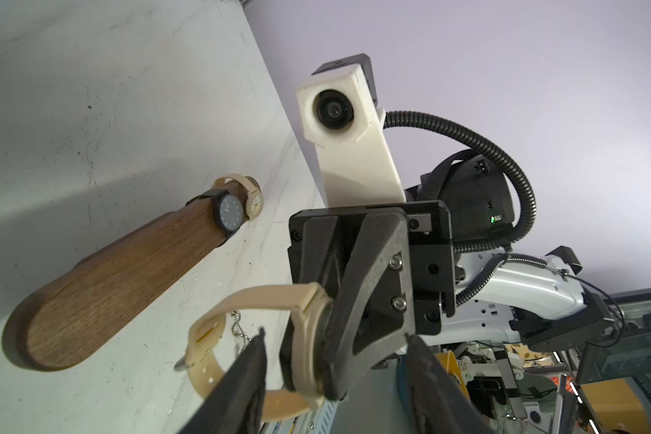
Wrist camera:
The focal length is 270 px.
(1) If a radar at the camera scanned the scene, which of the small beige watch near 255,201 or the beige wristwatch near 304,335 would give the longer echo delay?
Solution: the small beige watch
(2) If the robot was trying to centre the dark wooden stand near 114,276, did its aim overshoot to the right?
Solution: yes
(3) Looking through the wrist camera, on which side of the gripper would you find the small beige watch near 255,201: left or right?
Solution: left
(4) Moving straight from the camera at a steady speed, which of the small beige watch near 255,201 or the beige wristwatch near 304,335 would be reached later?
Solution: the small beige watch
